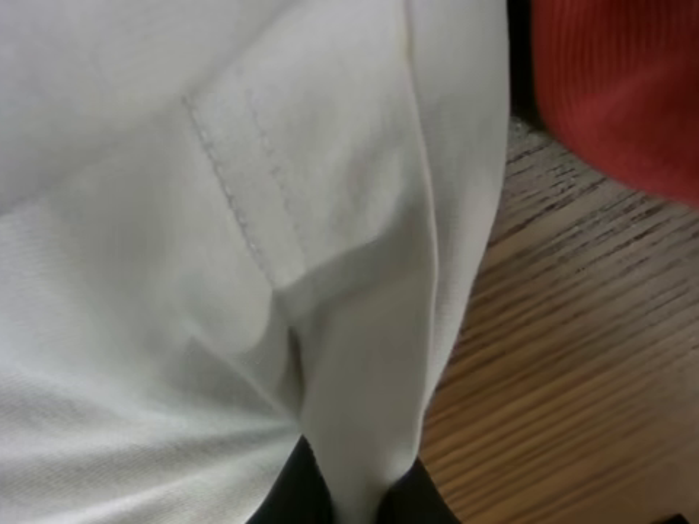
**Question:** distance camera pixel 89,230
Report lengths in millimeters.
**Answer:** about 67 millimeters

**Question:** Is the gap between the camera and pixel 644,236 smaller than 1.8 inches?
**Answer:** no

